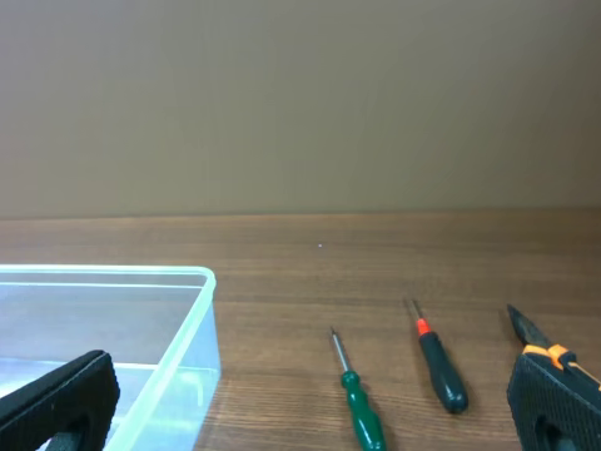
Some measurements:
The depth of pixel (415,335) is 14.7in.
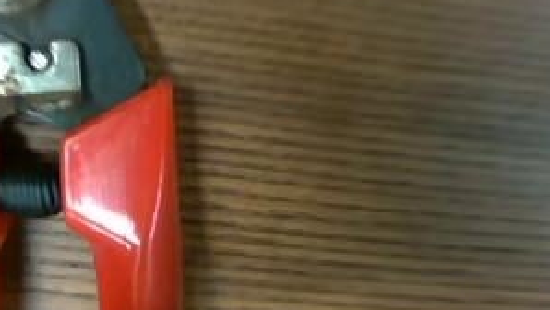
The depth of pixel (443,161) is 4.6in.
